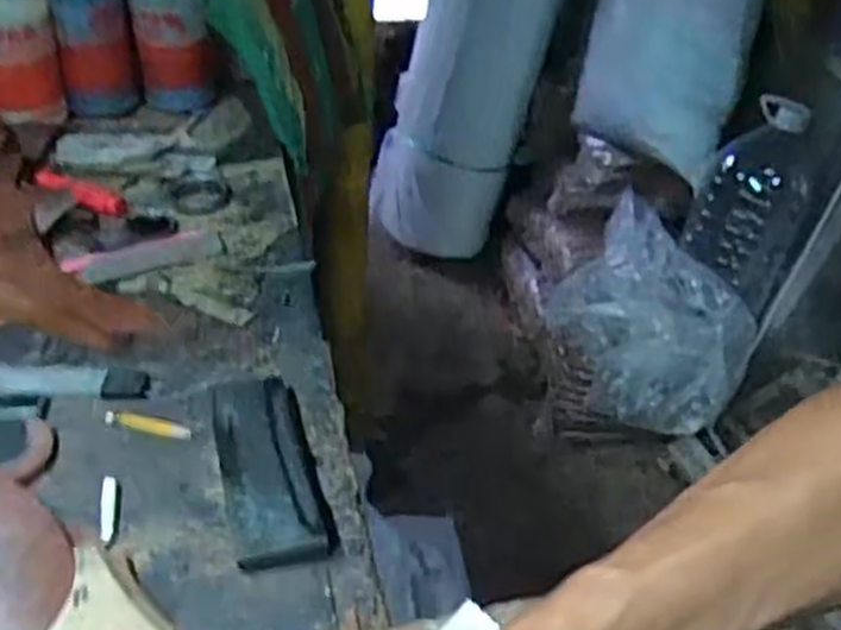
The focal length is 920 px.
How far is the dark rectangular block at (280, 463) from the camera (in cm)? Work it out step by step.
Opposite edges: (249, 380), (289, 564)
True span ≈ 11.7 cm
Span in pixels = √((289 − 249)² + (564 − 380)²) = 188 px
Distance = focal length × true span ÷ span in pixels = 920 × 11.7 ÷ 188 = 57.3 cm
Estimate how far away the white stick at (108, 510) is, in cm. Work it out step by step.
Opposite edges: (109, 476), (106, 545)
True span ≈ 4.1 cm
Span in pixels = √((109 − 106)² + (545 − 476)²) = 69 px
Distance = focal length × true span ÷ span in pixels = 920 × 4.1 ÷ 69 = 54.7 cm
